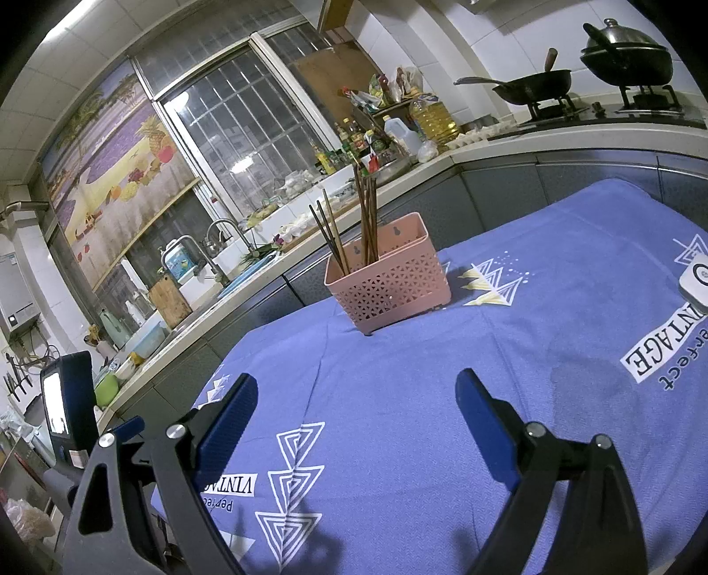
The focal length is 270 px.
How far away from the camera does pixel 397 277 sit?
0.372 meters

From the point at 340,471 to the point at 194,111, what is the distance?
1.898m

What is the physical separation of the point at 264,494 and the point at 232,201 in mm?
1481

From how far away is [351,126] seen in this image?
1.253 metres

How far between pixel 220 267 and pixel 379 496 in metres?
1.339

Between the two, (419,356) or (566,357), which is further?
(419,356)

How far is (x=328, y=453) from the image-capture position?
0.281 metres

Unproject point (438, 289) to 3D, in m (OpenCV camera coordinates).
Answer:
(0.117, -0.020, 0.375)

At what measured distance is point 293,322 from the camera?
655mm

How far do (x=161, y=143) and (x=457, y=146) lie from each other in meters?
1.533

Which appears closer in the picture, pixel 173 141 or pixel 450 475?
pixel 450 475

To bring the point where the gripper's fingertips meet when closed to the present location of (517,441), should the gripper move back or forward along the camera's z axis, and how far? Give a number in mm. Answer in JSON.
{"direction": "back", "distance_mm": 66}

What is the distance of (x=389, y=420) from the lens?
0.277 m

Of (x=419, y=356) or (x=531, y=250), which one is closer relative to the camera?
(x=419, y=356)

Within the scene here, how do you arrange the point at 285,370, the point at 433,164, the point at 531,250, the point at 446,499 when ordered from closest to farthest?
the point at 446,499 → the point at 531,250 → the point at 285,370 → the point at 433,164

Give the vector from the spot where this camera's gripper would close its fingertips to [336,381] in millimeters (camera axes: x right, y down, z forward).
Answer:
(-30, 74, 249)

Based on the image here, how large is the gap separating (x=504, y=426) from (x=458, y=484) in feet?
0.533

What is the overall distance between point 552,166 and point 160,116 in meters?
1.849

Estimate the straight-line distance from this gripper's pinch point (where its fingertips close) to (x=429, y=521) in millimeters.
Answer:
158

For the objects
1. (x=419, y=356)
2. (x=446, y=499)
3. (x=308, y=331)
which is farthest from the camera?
(x=308, y=331)

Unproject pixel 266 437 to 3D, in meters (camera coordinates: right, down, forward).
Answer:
(-0.133, 0.198, 0.353)

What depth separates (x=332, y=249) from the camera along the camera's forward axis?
450 millimetres

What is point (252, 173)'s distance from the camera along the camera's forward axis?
137.5 centimetres

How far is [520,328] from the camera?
0.269m

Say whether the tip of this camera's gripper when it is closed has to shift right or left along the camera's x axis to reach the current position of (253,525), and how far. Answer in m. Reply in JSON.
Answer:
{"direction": "left", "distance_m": 0.126}

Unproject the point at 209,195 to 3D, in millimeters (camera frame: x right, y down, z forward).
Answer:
(-783, -577, 1231)

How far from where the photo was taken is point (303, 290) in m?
0.898
